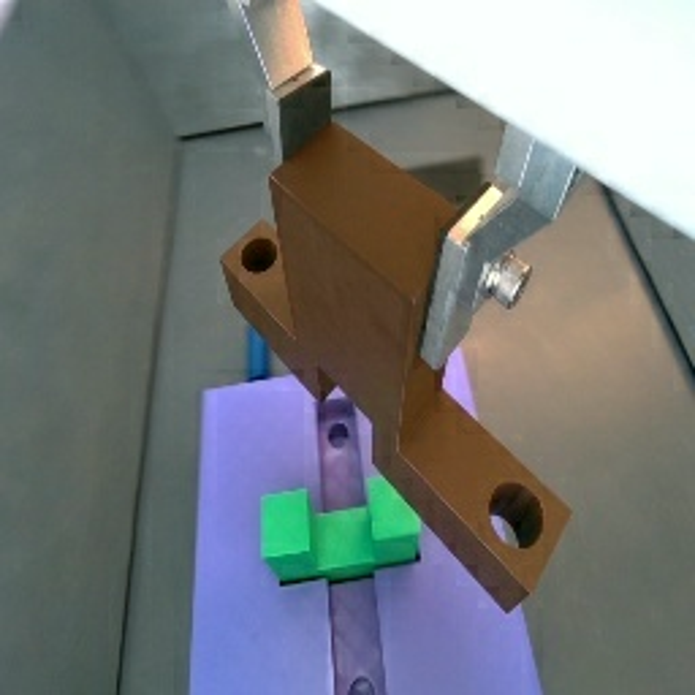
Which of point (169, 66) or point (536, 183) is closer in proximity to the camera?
point (536, 183)

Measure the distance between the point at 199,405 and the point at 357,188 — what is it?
336 millimetres

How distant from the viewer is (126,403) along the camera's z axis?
16.35 inches

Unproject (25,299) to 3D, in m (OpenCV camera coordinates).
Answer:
(-0.281, -0.034, 0.378)

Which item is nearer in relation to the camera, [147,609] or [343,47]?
[147,609]

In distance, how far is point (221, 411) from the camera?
36.8 cm

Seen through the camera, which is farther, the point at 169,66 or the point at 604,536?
the point at 169,66

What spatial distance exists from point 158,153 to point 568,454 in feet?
1.818

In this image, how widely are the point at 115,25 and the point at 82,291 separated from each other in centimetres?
33.8

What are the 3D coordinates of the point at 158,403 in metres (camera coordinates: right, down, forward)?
(-0.187, 0.041, 0.439)

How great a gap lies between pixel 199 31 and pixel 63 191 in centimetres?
26.8

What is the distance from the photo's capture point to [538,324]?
17.41 inches

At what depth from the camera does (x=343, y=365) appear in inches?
7.06

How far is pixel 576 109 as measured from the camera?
0.208 feet

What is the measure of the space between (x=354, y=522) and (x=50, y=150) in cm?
42.8

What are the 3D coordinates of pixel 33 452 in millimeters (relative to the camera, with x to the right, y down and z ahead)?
(-248, 62, 342)

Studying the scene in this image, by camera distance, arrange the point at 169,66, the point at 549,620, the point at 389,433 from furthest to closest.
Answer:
the point at 169,66 > the point at 549,620 > the point at 389,433

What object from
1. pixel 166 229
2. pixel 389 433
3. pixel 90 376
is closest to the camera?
pixel 389 433

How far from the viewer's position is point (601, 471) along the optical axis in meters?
0.375

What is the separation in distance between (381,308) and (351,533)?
0.674 feet

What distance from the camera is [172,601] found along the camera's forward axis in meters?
0.359

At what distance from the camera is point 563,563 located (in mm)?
347

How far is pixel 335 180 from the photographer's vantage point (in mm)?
147
